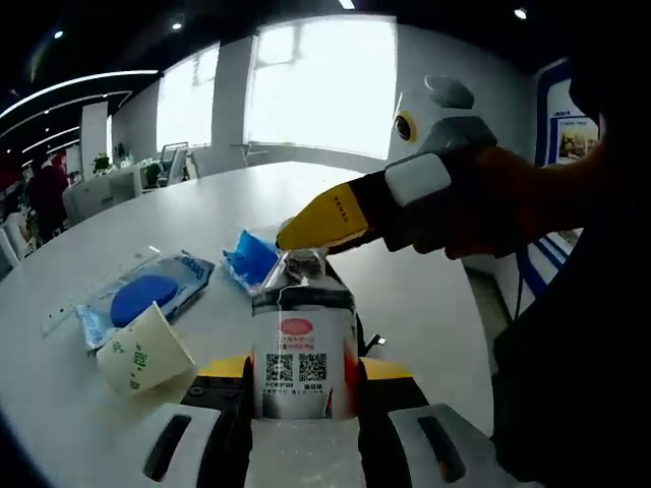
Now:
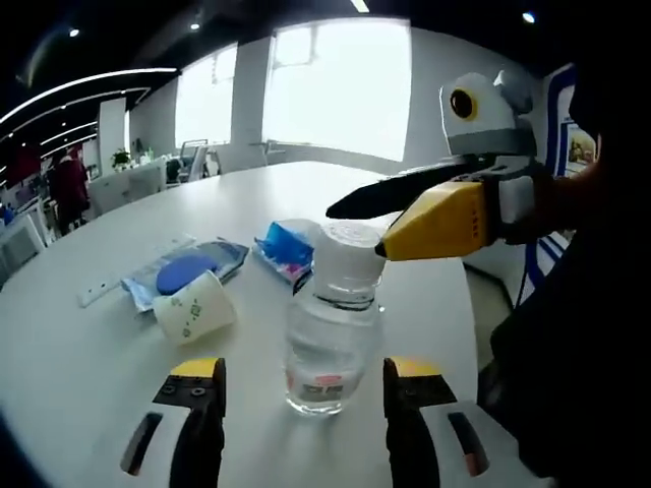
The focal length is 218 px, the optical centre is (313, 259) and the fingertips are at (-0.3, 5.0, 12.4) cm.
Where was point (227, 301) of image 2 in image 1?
[177, 344]
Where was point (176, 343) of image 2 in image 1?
[126, 394]
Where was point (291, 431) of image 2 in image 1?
out of view
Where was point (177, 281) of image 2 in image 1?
[133, 307]
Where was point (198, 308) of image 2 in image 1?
[143, 357]
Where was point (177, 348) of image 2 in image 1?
[132, 396]
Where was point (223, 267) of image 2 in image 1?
[184, 290]
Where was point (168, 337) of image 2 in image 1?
[115, 388]
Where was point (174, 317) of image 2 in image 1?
[117, 366]
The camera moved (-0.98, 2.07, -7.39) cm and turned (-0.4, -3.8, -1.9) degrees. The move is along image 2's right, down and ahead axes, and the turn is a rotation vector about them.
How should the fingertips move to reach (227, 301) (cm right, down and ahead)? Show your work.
In image 1: (177, 344)
Lens distortion: too large to triangulate
Estimated depth ≈ 22.2 cm
Right of the camera ≈ -9.4 cm
Down from the camera ≈ 4.6 cm
From the fingertips = (right, down, depth) - fingertips = (-9.4, 4.6, 22.2) - (-0.3, 5.0, 12.4) = (-9.1, -0.4, 9.8) cm
Between the fingers? no
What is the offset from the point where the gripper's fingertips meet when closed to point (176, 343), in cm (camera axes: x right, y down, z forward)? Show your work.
In image 1: (126, 394)
Lens distortion: too large to triangulate
Estimated depth ≈ 19.9 cm
Right of the camera ≈ -15.6 cm
Down from the camera ≈ 9.6 cm
From the fingertips = (right, down, depth) - fingertips = (-15.6, 9.6, 19.9) - (-0.3, 5.0, 12.4) = (-15.3, 4.6, 7.5) cm
Between the fingers? no
